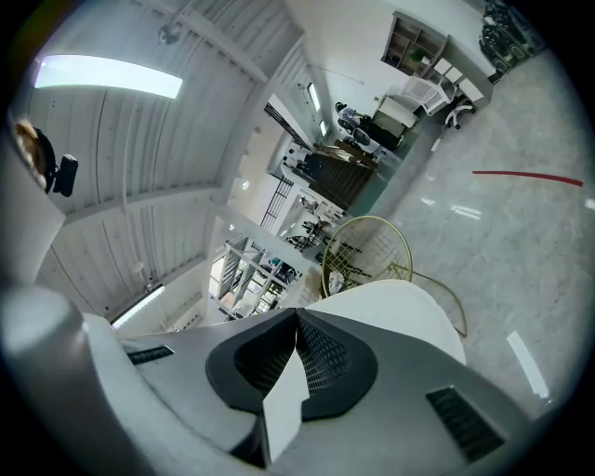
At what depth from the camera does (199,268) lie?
3.20 m

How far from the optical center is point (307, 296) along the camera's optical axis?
1169 millimetres

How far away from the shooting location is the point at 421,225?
41.65 inches

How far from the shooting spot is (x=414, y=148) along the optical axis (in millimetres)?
1386

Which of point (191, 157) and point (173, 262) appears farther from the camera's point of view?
point (173, 262)

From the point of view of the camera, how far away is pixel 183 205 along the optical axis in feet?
6.16

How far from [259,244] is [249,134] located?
187.1 cm

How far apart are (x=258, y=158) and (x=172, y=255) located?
588.9cm

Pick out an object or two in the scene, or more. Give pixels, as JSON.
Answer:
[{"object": "chair", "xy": [367, 250]}, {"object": "cushion", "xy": [395, 312]}]

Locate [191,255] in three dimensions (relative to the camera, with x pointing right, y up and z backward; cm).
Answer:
(-240.8, -40.1, -273.6)

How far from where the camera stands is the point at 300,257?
91.72 inches

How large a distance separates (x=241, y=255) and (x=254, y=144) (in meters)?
6.34

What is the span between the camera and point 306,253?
202.9cm

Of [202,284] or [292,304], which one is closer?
[292,304]

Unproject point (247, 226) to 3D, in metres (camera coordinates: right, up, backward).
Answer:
(-0.907, 0.198, -2.431)

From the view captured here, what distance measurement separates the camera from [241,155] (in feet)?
6.83

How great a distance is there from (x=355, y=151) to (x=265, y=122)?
16.611 feet

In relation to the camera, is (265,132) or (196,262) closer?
(196,262)
